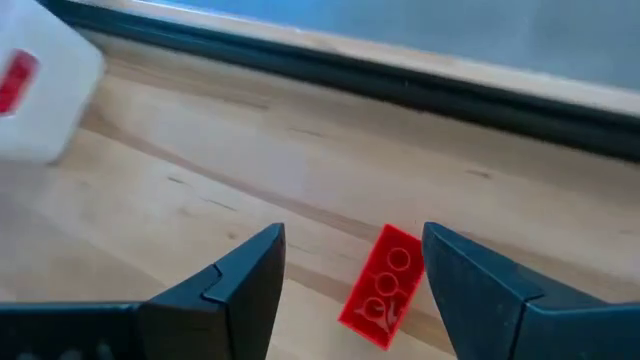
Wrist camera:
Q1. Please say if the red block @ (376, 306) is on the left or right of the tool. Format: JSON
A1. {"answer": "right"}

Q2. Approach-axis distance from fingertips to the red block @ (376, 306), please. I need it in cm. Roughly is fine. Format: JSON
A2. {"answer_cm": 6}

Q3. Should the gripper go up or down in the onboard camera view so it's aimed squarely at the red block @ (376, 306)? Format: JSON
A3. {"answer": "down"}

